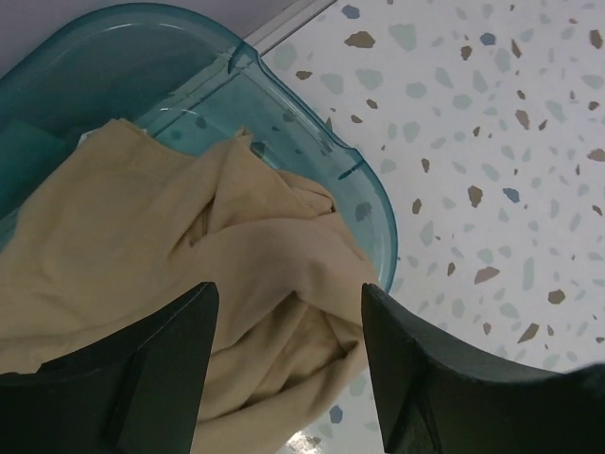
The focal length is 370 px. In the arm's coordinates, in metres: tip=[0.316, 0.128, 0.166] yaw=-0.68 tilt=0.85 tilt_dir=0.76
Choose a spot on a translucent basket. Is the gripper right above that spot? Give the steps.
Translucent basket: at (169, 57)
Spot straight below the gripper: (279, 277)
Offset right in the picture ≈ -0.067 m
Offset up in the picture ≈ 0.135 m
Picture right, in the arm's axes = (cos(yaw), sin(yaw)) = (cos(-0.68), sin(-0.68)) = (0.778, -0.629)
Picture up, in the arm's axes = (-sin(yaw), cos(yaw)) = (0.629, 0.778)
Move = offset right × picture right + offset up × picture up = -0.067 × (0.778, -0.629) + 0.135 × (0.629, 0.778) = (0.033, 0.147) m
New position = tip + move = (0.316, 0.128) + (0.033, 0.147) = (0.349, 0.275) m
Distance to move = √(0.033² + 0.147²) = 0.151 m
Lined up (within 0.02 m)? 0.151 ≥ 0.02, so no
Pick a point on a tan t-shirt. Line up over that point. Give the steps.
Tan t-shirt: at (189, 246)
Spot straight below the gripper: (279, 277)
Offset right in the picture ≈ -0.051 m
Offset up in the picture ≈ 0.014 m
Picture right, in the arm's axes = (cos(yaw), sin(yaw)) = (cos(-0.68), sin(-0.68)) = (0.778, -0.629)
Picture up, in the arm's axes = (-sin(yaw), cos(yaw)) = (0.629, 0.778)
Move = offset right × picture right + offset up × picture up = -0.051 × (0.778, -0.629) + 0.014 × (0.629, 0.778) = (-0.031, 0.043) m
New position = tip + move = (0.316, 0.128) + (-0.031, 0.043) = (0.285, 0.171) m
Distance to move = √((-0.031)² + 0.043²) = 0.053 m
Lined up already (within 0.02 m)? 0.053 ≥ 0.02, so no
